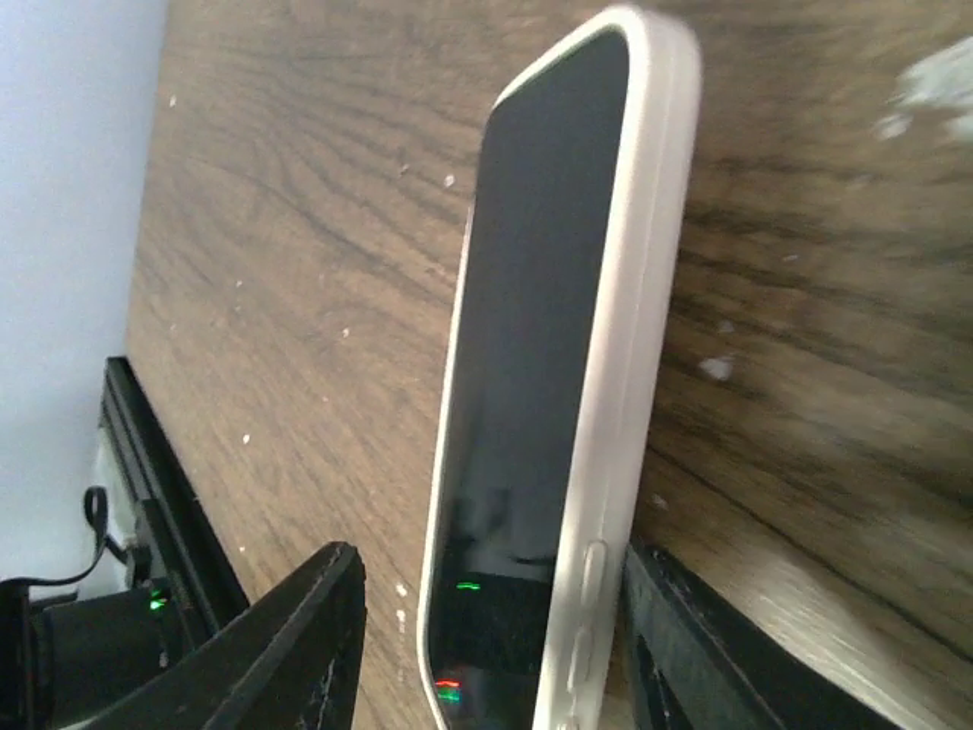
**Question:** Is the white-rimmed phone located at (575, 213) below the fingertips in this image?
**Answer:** No.

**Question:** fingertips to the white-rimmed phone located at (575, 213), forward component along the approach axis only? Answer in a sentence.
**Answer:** Looking down the gripper's axis, the fingertips are behind the white-rimmed phone located at (575, 213) by 2.6cm.

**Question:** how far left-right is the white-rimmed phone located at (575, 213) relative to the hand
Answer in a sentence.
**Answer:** Laterally, the white-rimmed phone located at (575, 213) lies away from the gripper tips by 1.3cm right.

